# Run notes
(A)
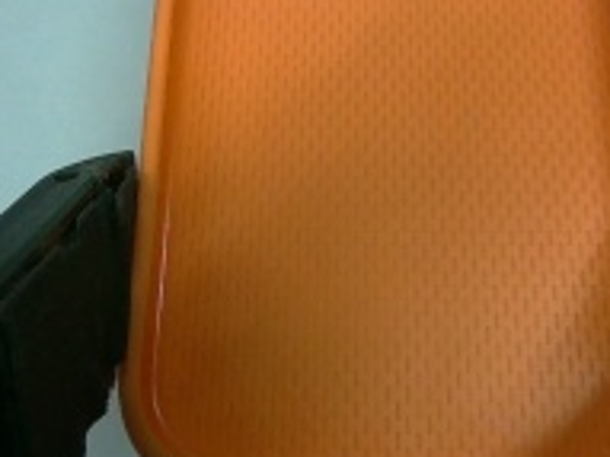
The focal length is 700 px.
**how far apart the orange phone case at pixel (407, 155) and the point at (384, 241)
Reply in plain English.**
Roughly 1.3 centimeters.

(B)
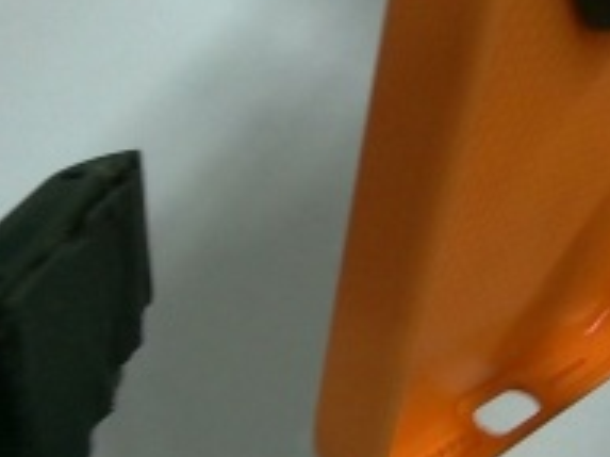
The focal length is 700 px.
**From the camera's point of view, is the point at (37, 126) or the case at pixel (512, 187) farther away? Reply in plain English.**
The point at (37, 126) is further away.

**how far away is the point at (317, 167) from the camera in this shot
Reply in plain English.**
It's 24.4 centimeters away.

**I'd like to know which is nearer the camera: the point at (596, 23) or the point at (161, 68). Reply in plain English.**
The point at (596, 23), I think.

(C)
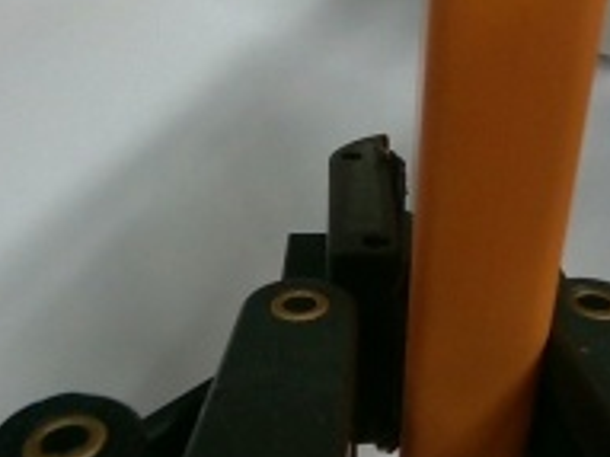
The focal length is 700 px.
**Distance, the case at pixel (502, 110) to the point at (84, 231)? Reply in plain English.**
Best guess: 19.1 centimeters.

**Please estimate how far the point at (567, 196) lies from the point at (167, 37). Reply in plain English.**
About 24.8 centimeters, straight-line.

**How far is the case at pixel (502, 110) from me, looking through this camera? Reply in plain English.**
Maybe 5.7 centimeters.

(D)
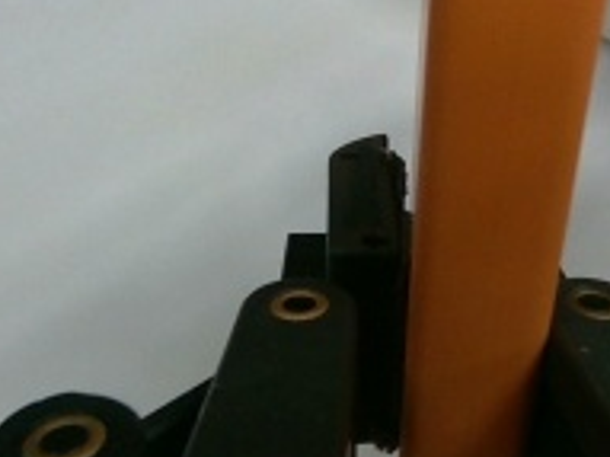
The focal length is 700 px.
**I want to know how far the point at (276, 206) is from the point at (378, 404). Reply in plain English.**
Around 16.7 centimeters.

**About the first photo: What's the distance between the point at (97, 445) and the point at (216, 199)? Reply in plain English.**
Just about 6.7 centimeters.

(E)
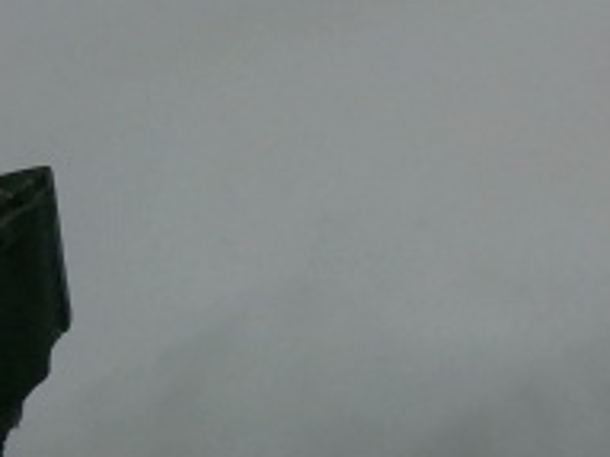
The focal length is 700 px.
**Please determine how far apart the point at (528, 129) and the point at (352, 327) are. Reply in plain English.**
roughly 9.7 centimeters

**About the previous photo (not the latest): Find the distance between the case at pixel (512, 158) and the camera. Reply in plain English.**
That's 6.0 centimeters.

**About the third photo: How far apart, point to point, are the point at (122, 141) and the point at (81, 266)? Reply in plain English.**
Approximately 5.2 centimeters.

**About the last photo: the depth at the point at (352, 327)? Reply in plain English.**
Estimated at 18.0 centimeters.

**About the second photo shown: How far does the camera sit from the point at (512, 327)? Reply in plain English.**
The point at (512, 327) sits about 10.7 centimeters away.

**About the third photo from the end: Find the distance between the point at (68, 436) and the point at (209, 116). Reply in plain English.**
It's about 20.6 centimeters.

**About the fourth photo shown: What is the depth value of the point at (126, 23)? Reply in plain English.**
32.1 centimeters.

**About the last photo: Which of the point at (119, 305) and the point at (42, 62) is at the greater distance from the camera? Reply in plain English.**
Probably the point at (42, 62).

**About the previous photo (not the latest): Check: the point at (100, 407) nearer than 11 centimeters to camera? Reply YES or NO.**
YES

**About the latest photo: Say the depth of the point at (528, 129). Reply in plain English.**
Depth: 22.7 centimeters.

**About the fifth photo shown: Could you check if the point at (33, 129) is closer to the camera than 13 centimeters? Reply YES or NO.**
NO

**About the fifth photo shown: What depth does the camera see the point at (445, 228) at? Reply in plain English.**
20.0 centimeters.

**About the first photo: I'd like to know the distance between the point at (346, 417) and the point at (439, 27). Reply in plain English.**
Straight line: 5.6 centimeters.

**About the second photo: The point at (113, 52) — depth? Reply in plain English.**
26.7 centimeters, roughly.

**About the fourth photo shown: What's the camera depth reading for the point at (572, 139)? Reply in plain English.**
Approximately 5.9 centimeters.

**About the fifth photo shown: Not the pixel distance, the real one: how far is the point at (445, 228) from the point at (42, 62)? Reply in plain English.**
Just about 17.4 centimeters.

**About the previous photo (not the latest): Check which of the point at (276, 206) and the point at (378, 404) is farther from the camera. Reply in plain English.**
The point at (276, 206) is farther.

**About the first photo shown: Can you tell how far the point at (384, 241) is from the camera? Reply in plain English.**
I'd estimate 9.3 centimeters.

